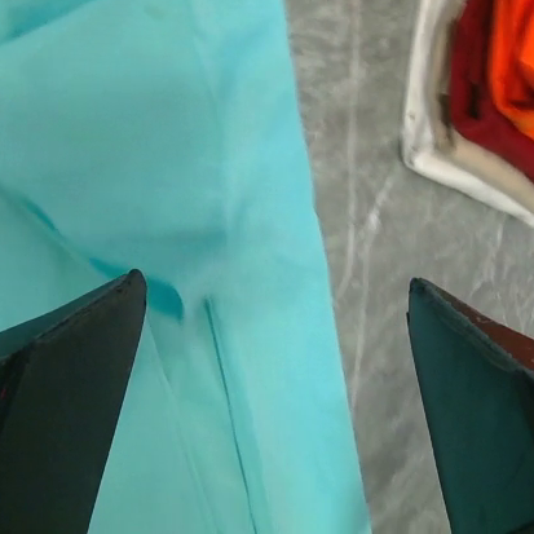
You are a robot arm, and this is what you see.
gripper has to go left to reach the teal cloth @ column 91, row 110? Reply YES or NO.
YES
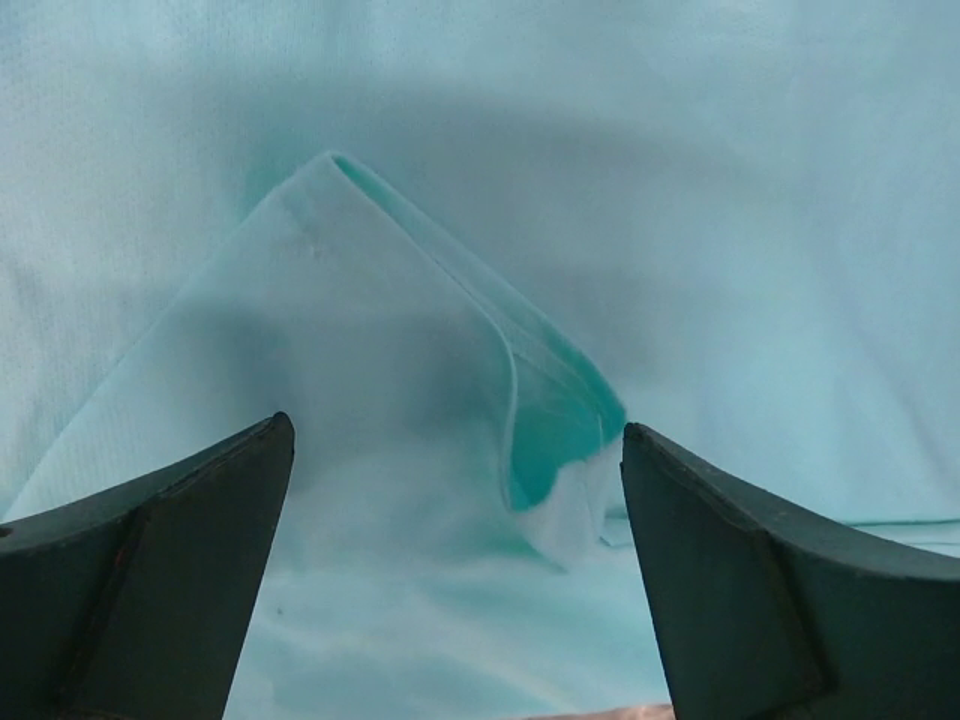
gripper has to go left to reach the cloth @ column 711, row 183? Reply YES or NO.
NO
